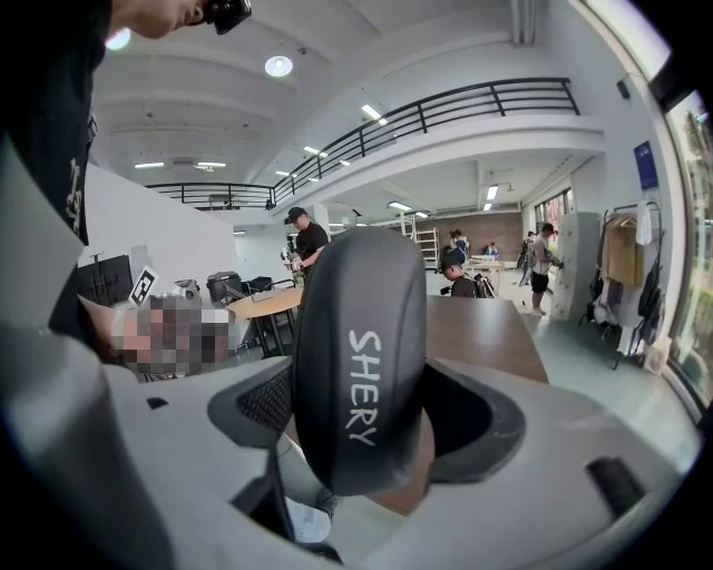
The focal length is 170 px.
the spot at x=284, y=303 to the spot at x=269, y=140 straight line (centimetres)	569
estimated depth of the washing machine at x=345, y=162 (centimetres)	no washing machine visible
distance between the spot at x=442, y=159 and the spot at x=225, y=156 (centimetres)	675
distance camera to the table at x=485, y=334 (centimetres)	63
